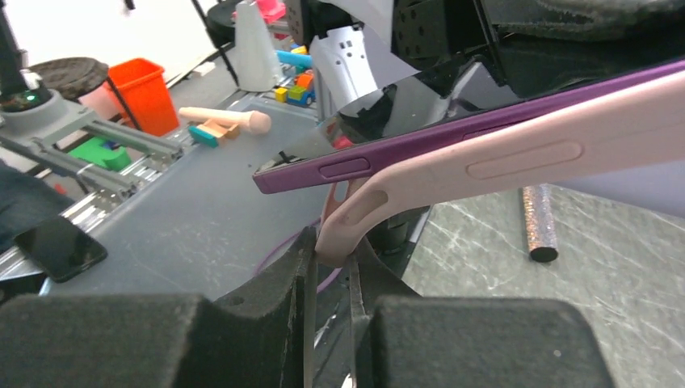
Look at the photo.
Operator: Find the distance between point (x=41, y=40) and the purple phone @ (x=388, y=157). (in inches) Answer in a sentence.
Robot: The 3D distance between point (x=41, y=40) and the purple phone @ (x=388, y=157) comes to 101.5 inches.
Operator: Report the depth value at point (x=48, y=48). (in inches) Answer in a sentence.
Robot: From where the picture was taken, point (x=48, y=48) is about 75.2 inches away.
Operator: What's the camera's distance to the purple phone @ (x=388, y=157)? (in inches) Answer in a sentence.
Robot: Measured from the camera, the purple phone @ (x=388, y=157) is 3.8 inches away.
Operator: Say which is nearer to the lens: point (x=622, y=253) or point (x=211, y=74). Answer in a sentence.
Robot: Looking at point (x=622, y=253) and point (x=211, y=74), the camera sits closer to point (x=622, y=253).
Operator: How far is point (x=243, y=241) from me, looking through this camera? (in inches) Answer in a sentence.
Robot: From where the picture was taken, point (x=243, y=241) is about 22.1 inches away.
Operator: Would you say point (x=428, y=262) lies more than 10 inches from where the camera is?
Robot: yes
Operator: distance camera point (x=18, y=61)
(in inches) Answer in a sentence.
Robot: The camera is separated from point (x=18, y=61) by 27.7 inches.
